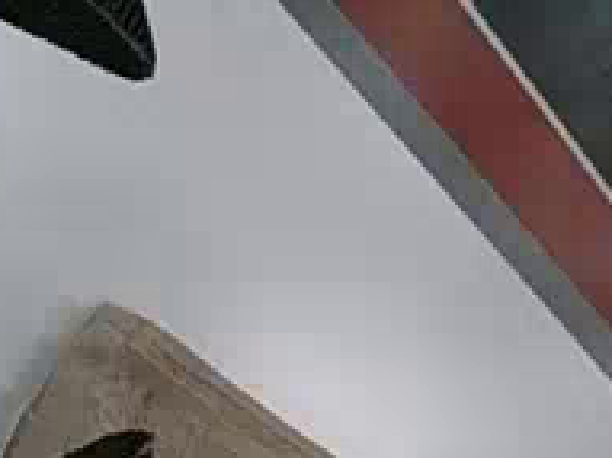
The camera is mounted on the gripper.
Question: The spot at x=181, y=46 is how far from the camera (millimetres)? Roughly is fine. Tell me briefly.
Answer: The camera is 418 mm from the spot at x=181, y=46.

Question: Can you tell me whether the spot at x=453, y=94 or the spot at x=552, y=376 is closer to the camera? Tell me briefly.
Answer: Going with the spot at x=552, y=376.

Question: The spot at x=549, y=427 is how far from the camera (millimetres)? Roughly is fine. Tell me briefly.
Answer: It's roughly 524 mm from the lens.

